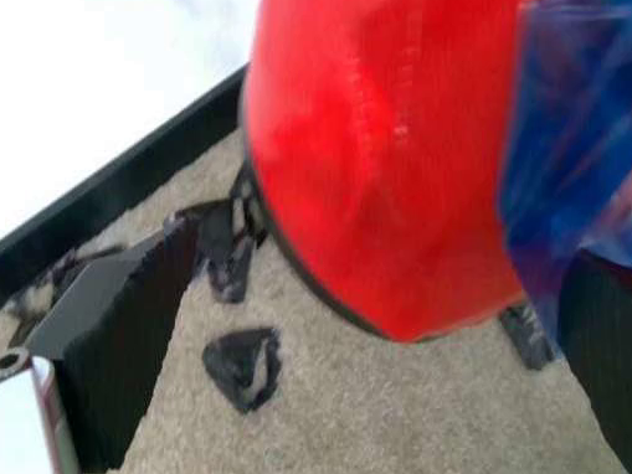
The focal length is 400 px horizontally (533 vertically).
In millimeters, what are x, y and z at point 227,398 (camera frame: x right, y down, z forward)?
(-74, 102, 342)

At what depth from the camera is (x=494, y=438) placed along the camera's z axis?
1.030ft

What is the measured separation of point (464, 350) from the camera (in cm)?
34.6

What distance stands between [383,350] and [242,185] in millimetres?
197

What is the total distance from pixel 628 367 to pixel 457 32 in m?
0.065

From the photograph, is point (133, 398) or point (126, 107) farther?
point (126, 107)

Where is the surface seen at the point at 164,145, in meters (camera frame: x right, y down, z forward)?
(-0.155, -0.070, 0.415)

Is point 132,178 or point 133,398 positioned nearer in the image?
point 133,398

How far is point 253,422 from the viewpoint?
1.091 ft

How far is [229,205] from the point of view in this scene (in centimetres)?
42.3

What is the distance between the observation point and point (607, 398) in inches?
3.50

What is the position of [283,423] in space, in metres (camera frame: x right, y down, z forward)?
(-0.026, 0.114, 0.330)

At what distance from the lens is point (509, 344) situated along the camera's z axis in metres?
0.346

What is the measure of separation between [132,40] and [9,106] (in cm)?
10.2

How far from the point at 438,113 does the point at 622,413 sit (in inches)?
2.51

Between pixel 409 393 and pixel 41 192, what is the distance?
1.149 feet

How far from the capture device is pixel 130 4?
1.105 ft

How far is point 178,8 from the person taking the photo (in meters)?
0.364

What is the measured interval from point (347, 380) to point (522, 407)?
5.58 inches

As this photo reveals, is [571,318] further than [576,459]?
No

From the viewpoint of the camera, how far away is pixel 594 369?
93mm
